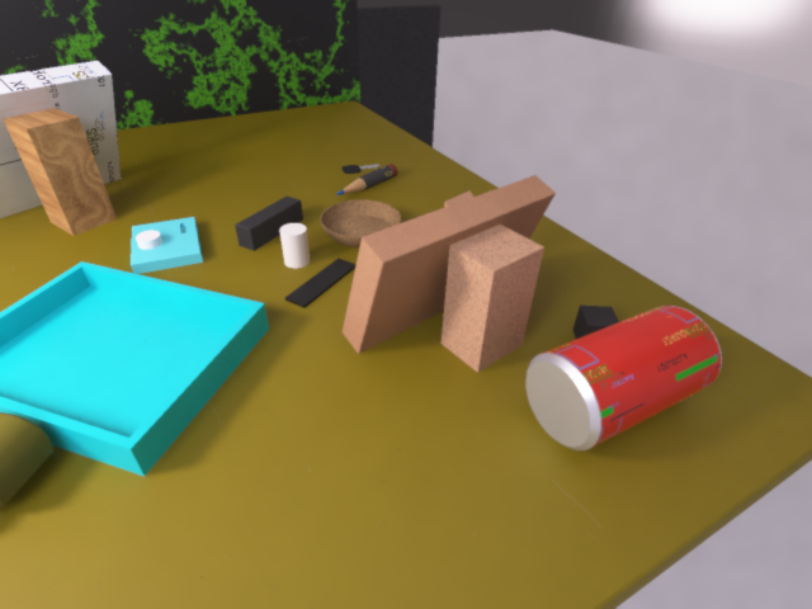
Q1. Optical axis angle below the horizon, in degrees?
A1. 37

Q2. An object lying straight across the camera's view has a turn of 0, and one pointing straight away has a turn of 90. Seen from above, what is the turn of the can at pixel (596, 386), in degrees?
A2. 28

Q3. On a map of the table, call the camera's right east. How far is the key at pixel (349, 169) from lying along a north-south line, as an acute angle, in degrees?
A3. 67

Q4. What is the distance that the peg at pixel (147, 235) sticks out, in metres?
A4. 0.009

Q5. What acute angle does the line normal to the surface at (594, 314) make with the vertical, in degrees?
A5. 0

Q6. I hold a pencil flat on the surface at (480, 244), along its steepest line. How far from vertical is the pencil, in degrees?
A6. 90

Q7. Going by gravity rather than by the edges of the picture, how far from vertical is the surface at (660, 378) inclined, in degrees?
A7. 37

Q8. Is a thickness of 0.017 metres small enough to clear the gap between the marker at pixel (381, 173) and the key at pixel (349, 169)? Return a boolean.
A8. true

